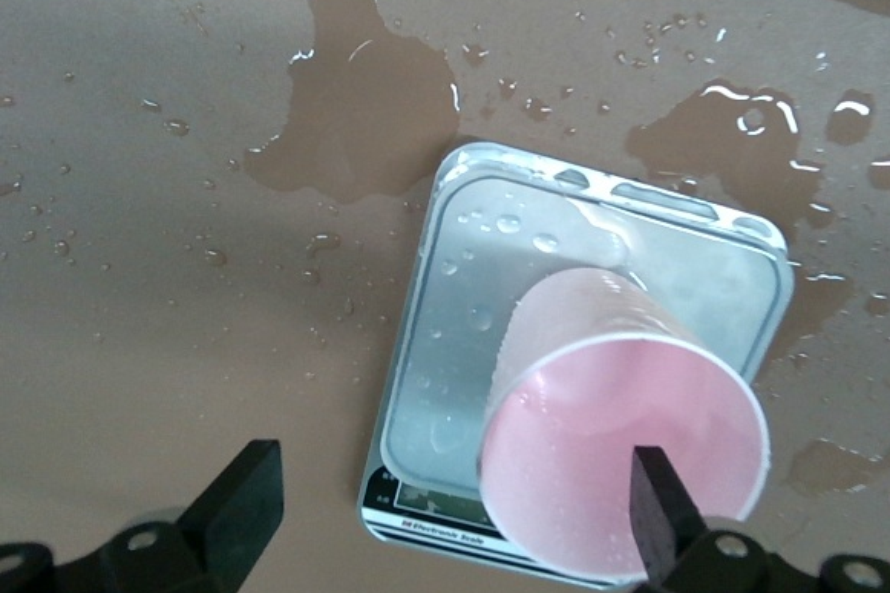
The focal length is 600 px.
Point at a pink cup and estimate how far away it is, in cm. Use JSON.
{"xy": [619, 422], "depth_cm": 21.7}
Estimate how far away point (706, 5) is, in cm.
23.2
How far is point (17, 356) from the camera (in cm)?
29.0
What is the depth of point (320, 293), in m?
0.275
